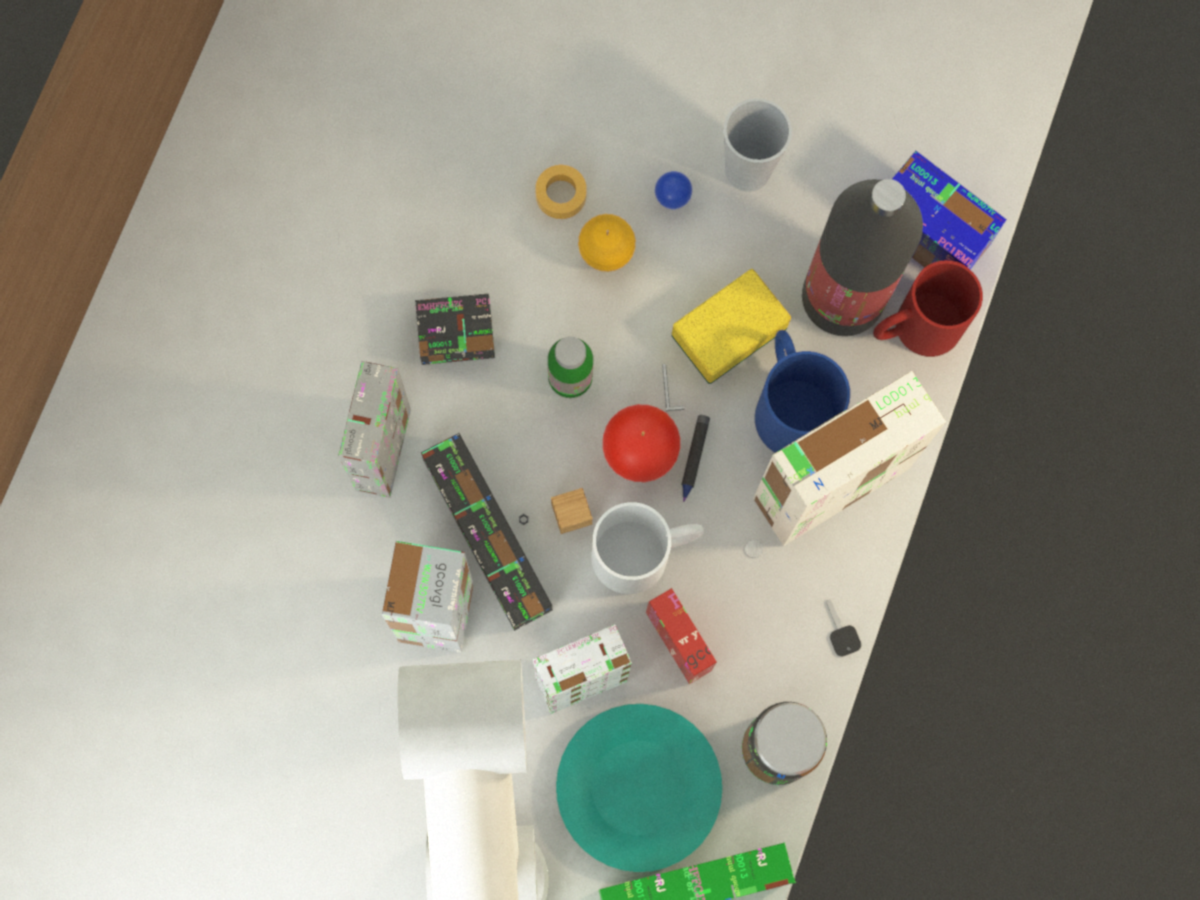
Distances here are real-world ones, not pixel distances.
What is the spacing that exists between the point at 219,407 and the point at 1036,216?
1531mm

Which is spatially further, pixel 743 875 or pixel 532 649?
pixel 532 649

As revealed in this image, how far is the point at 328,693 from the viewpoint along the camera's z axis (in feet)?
6.753

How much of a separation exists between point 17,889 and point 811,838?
129.7 cm

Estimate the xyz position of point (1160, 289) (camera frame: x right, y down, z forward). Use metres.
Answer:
(0.858, -0.246, 3.153)

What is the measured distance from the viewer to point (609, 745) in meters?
2.045

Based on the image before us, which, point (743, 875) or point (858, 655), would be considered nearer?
point (743, 875)

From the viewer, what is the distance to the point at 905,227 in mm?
1896

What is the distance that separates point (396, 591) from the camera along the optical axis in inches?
74.08

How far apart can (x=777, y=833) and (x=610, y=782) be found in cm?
17.2

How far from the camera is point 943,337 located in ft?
6.798

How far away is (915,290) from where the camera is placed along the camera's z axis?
2.123 meters

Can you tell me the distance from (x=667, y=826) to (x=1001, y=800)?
1.087 metres

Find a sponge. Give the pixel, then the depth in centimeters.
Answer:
[730, 326], 210.8 centimeters

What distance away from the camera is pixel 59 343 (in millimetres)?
2094

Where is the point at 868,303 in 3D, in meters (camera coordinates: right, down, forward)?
(0.265, -0.145, 2.035)

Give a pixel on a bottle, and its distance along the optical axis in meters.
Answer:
(861, 256), 1.914 meters

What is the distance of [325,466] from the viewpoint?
2.109 metres

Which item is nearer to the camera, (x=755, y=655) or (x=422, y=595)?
(x=422, y=595)
